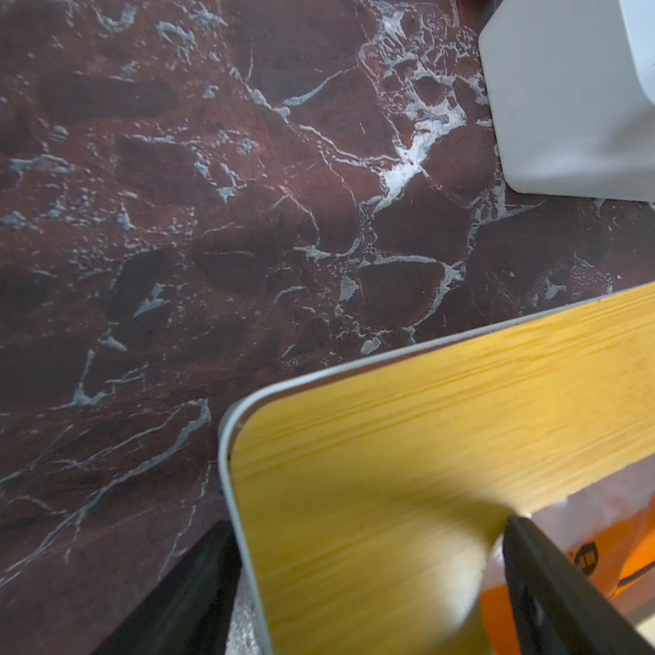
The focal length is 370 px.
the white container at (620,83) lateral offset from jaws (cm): right: 12.9
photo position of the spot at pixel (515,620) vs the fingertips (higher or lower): lower
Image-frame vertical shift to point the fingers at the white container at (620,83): up
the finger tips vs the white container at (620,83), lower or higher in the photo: lower
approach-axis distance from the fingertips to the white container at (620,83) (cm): 15.9
